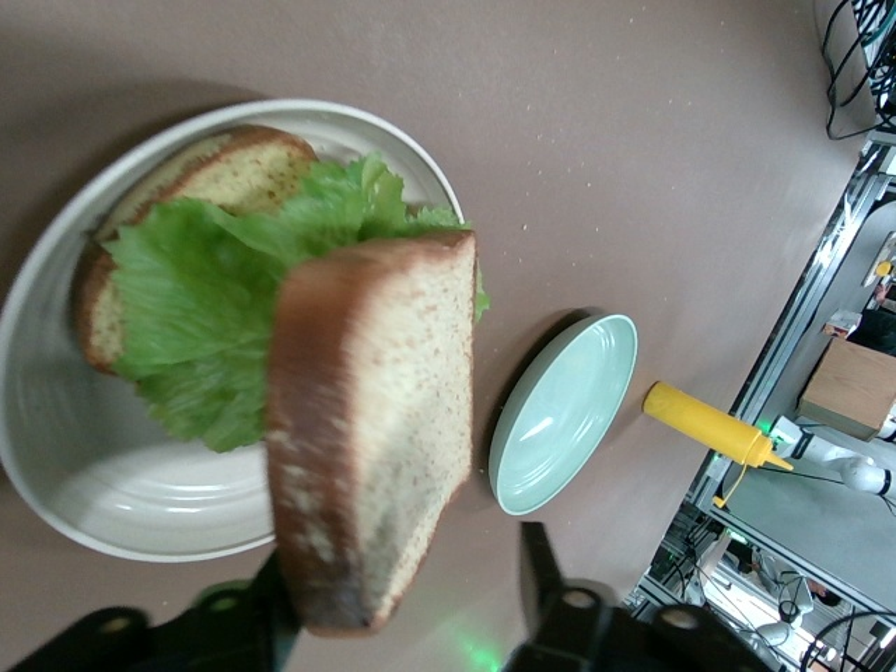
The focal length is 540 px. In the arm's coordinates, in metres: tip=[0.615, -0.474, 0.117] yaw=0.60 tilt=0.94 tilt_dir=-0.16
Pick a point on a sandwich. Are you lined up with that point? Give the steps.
Sandwich: at (282, 307)
Where the gripper would land if lowered vertically: (269, 404)
Gap right in the image ≈ -0.020 m, ignoring height (the point only appears right of the landing spot because of the viewpoint)
Gap up in the image ≈ 0.097 m
Image right, in the arm's axes = (cos(yaw), sin(yaw)) = (cos(0.60), sin(0.60)) = (0.825, 0.565)
Image up, in the arm's axes = (-sin(yaw), cos(yaw)) = (-0.565, 0.825)
Move = gap right · image right + gap up · image up = -0.020 · (0.825, 0.565) + 0.097 · (-0.565, 0.825) = (-0.071, 0.069) m
Target = tip + move = (0.615, -0.474) + (-0.071, 0.069) = (0.544, -0.405) m
Length of the move = √((-0.071)² + 0.069²) = 0.099 m
Lined up (within 0.02 m)? 0.099 ≥ 0.02, so no
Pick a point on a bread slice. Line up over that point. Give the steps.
Bread slice: at (371, 349)
Where the gripper would land if lowered vertically: (269, 404)
Gap right in the image ≈ -0.011 m, ignoring height (the point only appears right of the landing spot because of the viewpoint)
Gap up in the image ≈ 0.089 m
Image right, in the arm's axes = (cos(yaw), sin(yaw)) = (cos(0.60), sin(0.60)) = (0.825, 0.565)
Image up, in the arm's axes = (-sin(yaw), cos(yaw)) = (-0.565, 0.825)
Move = gap right · image right + gap up · image up = -0.011 · (0.825, 0.565) + 0.089 · (-0.565, 0.825) = (-0.059, 0.067) m
Target = tip + move = (0.615, -0.474) + (-0.059, 0.067) = (0.556, -0.407) m
Length of the move = √((-0.059)² + 0.067²) = 0.089 m
Lined up to begin with (within 0.02 m)? 0.089 ≥ 0.02, so no
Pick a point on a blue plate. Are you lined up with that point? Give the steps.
Blue plate: at (562, 406)
Where the gripper would land if lowered vertically: (269, 404)
Gap right in the image ≈ 0.271 m
Gap up in the image ≈ -0.219 m
Image right, in the arm's axes = (cos(yaw), sin(yaw)) = (cos(0.60), sin(0.60)) = (0.825, 0.565)
Image up, in the arm's axes = (-sin(yaw), cos(yaw)) = (-0.565, 0.825)
Move = gap right · image right + gap up · image up = 0.271 · (0.825, 0.565) + (-0.219) · (-0.565, 0.825) = (0.347, -0.028) m
Target = tip + move = (0.615, -0.474) + (0.347, -0.028) = (0.962, -0.502) m
Length of the move = √(0.347² + (-0.028)²) = 0.348 m
Lined up (within 0.02 m)? 0.348 ≥ 0.02, so no
